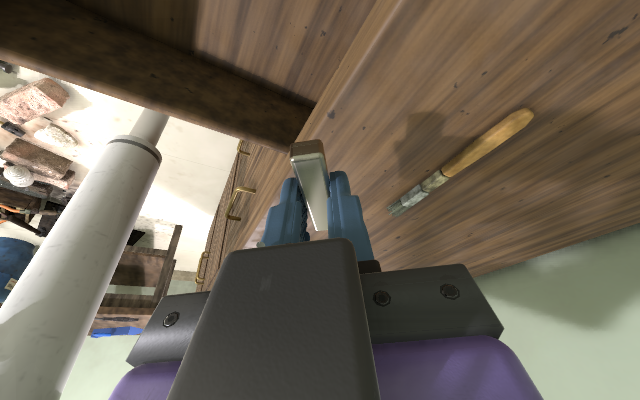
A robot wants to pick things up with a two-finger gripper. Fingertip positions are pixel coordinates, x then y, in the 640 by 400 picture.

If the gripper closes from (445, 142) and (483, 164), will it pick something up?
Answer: Yes

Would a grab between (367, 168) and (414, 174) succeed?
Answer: No

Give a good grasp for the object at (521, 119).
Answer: [[418, 169], [457, 178]]

